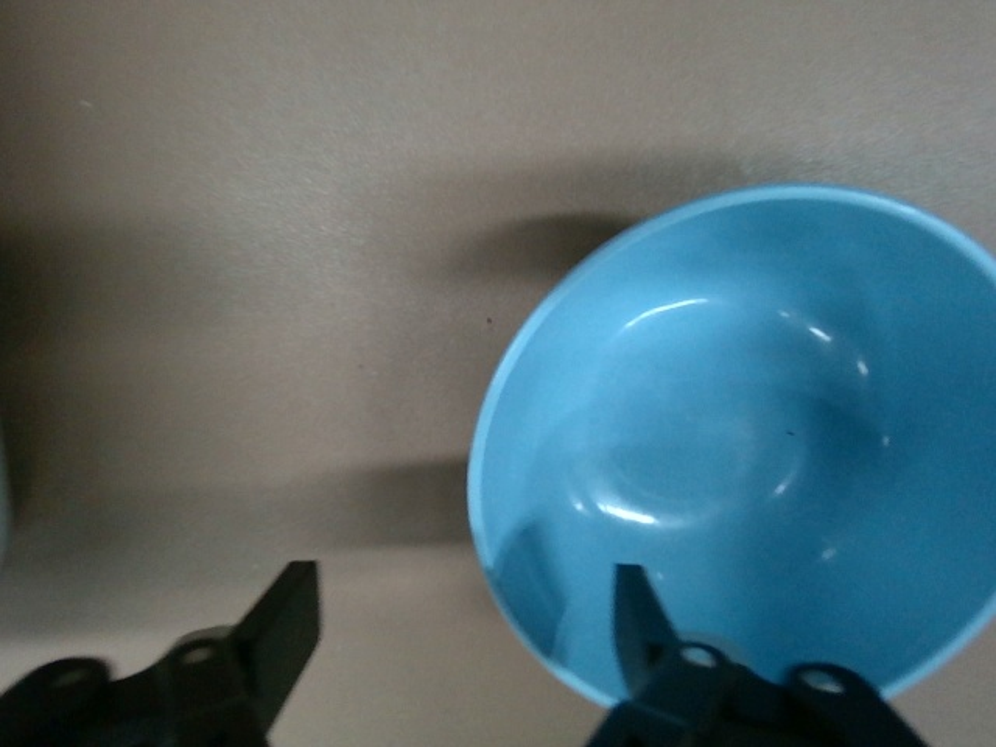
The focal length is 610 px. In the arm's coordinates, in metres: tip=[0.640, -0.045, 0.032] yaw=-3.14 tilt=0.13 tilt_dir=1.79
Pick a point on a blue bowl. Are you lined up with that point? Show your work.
Blue bowl: at (744, 405)
Spot straight below the gripper: (468, 550)
Gap right in the image ≈ 0.084 m
Gap up in the image ≈ 0.049 m
Image right, in the arm's axes = (cos(yaw), sin(yaw)) = (cos(-3.14), sin(-3.14)) = (-1.000, -0.002)
Image up, in the arm's axes = (-sin(yaw), cos(yaw)) = (0.002, -1.000)
Move = gap right * image right + gap up * image up = 0.084 * (-1.000, -0.002) + 0.049 * (0.002, -1.000) = (-0.084, -0.049) m
New position = tip + move = (0.640, -0.045) + (-0.084, -0.049) = (0.556, -0.094) m
Distance to move = sqrt((-0.084)^2 + (-0.049)^2) = 0.097 m
Lined up (within 0.02 m)? 0.097 >= 0.02, so no
